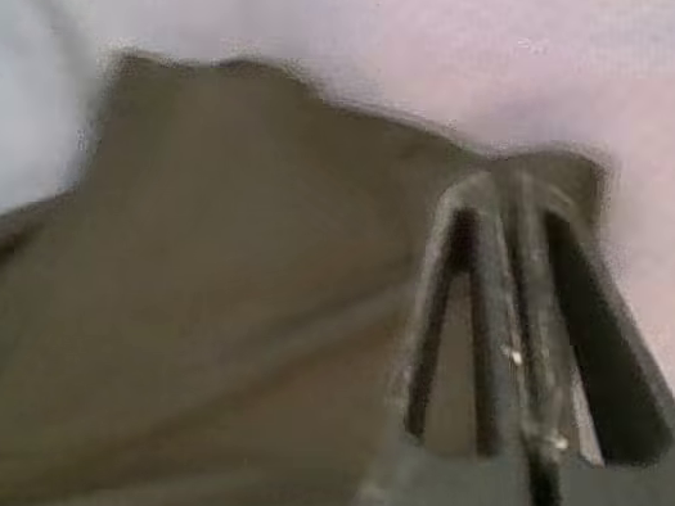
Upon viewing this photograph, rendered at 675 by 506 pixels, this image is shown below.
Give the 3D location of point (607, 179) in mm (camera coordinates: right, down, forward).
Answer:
(92, -25, 272)

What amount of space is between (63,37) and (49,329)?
0.12 meters

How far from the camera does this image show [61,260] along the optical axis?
0.27 metres

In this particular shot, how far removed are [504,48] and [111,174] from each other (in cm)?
13.9

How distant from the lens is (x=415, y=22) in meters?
0.29

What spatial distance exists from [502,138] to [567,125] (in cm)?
2.3

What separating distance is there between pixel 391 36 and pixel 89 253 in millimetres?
126

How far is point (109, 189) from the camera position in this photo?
272 millimetres

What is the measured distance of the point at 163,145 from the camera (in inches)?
10.61

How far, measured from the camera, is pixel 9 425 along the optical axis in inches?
10.45

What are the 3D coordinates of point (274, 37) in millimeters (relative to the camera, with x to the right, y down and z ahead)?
(-22, -79, 306)

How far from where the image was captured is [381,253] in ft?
0.85

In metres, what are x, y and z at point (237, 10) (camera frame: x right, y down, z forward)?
(-0.036, -0.090, 0.309)

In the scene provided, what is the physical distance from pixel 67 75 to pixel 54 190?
1.73 inches

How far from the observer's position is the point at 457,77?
28.7 centimetres

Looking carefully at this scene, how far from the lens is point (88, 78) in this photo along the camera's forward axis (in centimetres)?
31.5

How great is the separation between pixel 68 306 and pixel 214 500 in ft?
0.24

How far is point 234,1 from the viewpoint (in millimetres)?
309
